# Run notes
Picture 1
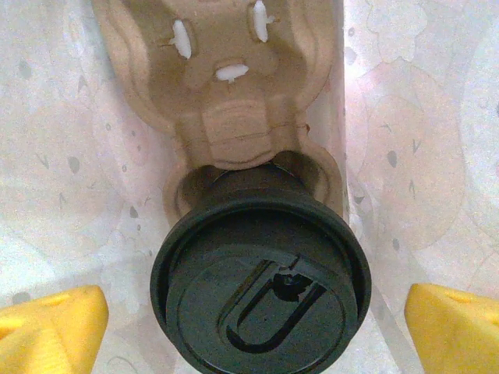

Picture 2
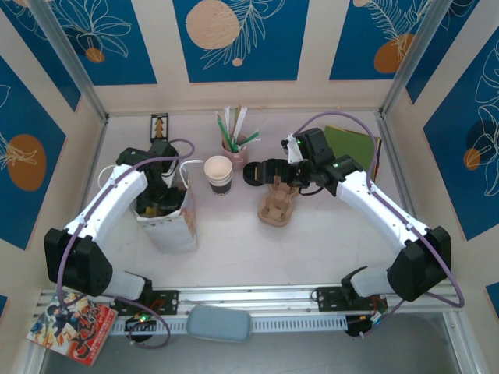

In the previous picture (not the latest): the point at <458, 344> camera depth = 7.1 cm.
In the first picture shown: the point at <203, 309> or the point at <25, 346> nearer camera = The point at <25, 346>.
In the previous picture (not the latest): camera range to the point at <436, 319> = 8.0 cm.
